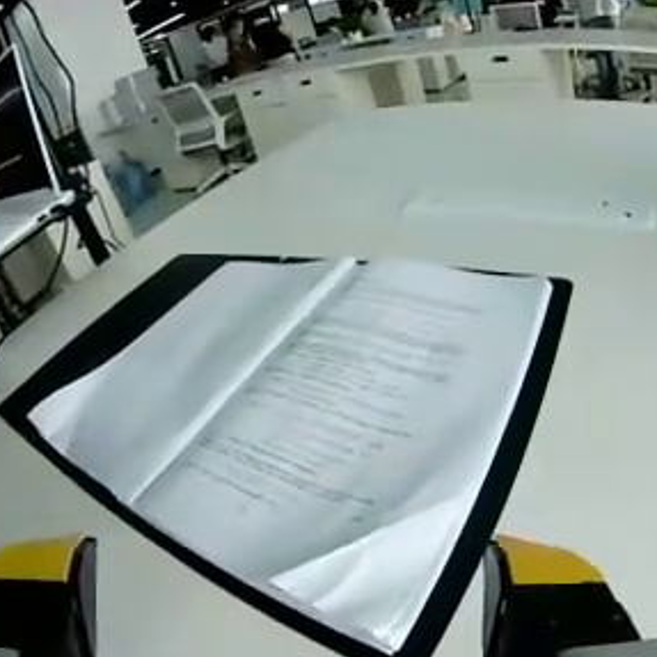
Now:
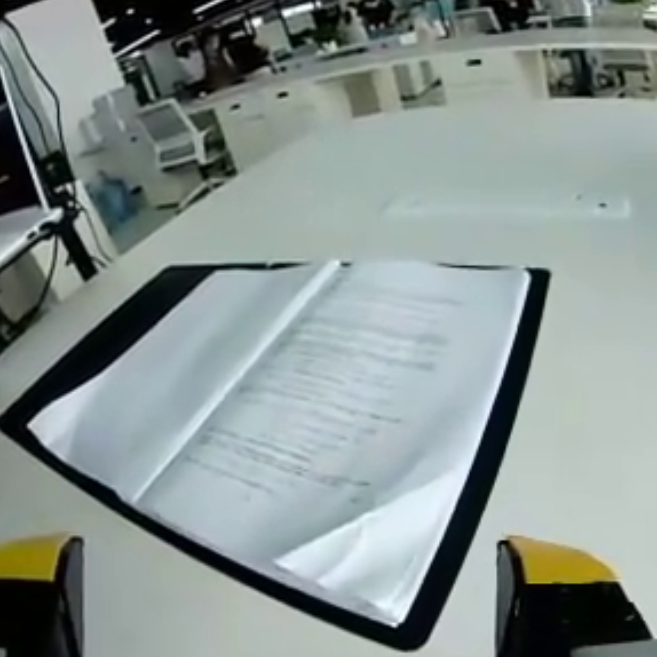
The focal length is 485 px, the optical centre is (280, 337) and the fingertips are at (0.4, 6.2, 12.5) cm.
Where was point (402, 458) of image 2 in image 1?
[409, 475]
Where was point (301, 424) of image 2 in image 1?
[306, 433]
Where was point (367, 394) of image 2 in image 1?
[376, 405]
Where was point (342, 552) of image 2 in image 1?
[341, 574]
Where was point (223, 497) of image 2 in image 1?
[221, 507]
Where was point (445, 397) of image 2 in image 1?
[457, 411]
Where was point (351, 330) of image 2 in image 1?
[363, 334]
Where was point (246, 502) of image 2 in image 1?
[244, 513]
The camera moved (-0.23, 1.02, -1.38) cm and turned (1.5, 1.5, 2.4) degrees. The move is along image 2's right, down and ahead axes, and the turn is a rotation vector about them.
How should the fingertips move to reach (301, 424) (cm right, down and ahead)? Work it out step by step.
Same point in image 1: (306, 433)
Lens distortion: small
With the camera's turn undone = (306, 433) rotated by (-1.5, -1.5, -2.4) degrees = (298, 445)
Disparity in y = 445 - 424 = 21 px
Pixels from centre = 445 - 337 = 108 px
Depth = (focal length * move down - pixels from centre * move ahead) / disparity = (485 * 1.02 - 108 * (-1.38)) / 21 = (494.7 - (-149.04)) / 21 = 643.74 / 21 = 30.7 cm
Right of the camera = (x - centre x) * depth / focal length = (301 - 280) * 30.7 / 485 = 1.3 cm
Down from the camera = (y - centre y) * depth / focal length = (424 - 337) * 30.7 / 485 = 5.5 cm
Offset = (right, down, depth) - fingertips = (1.3, 5.5, 30.7) - (0.4, 6.2, 12.5) = (0.9, -0.7, 18.2) cm
Would closing now pinch that exact spot? no
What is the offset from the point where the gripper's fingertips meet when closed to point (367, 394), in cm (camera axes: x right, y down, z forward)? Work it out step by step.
Same point in image 1: (376, 405)
Lens distortion: small
With the camera's turn undone = (376, 405) rotated by (-1.5, -1.5, -2.4) degrees = (366, 414)
Disparity in y = 414 - 394 = 20 px
Pixels from centre = 414 - 337 = 77 px
Depth = (focal length * move down - pixels from centre * move ahead) / disparity = (485 * 1.02 - 77 * (-1.38)) / 20 = (494.7 - (-106.26)) / 20 = 600.96 / 20 = 30.0 cm
Right of the camera = (x - centre x) * depth / focal length = (367 - 280) * 30.0 / 485 = 5.4 cm
Down from the camera = (y - centre y) * depth / focal length = (394 - 337) * 30.0 / 485 = 3.5 cm
Offset = (right, down, depth) - fingertips = (5.4, 3.5, 30.0) - (0.4, 6.2, 12.5) = (5.0, -2.7, 17.5) cm
Would closing now pinch that exact spot? no
